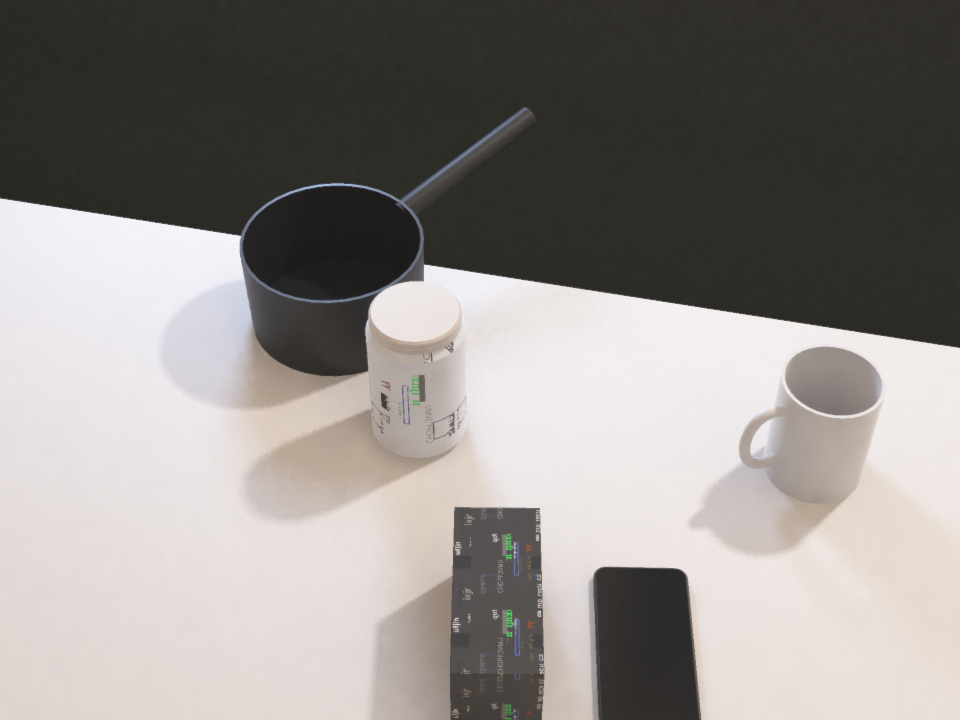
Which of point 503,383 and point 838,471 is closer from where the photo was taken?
point 838,471

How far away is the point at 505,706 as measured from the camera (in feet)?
3.440

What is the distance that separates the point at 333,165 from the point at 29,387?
22.78 inches

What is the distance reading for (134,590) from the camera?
3.856 feet

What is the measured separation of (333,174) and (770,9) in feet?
1.909

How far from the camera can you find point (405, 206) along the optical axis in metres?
1.375

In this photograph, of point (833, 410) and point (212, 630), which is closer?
point (212, 630)

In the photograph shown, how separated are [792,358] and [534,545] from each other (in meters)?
0.286

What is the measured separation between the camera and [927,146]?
1583 mm

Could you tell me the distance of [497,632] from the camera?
1.045 meters

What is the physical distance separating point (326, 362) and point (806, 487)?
0.444 metres

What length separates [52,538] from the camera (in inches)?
47.74

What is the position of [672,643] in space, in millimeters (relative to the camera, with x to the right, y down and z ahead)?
(150, 221, 1131)

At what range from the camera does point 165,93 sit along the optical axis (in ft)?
5.824

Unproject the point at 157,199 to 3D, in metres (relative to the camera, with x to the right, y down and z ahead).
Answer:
(-0.423, -0.210, 1.903)

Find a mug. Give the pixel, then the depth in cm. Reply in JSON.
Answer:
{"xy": [814, 439], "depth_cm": 118.9}

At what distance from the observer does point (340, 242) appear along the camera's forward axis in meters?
1.445

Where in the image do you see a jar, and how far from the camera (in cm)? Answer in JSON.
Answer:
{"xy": [417, 369], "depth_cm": 119.1}
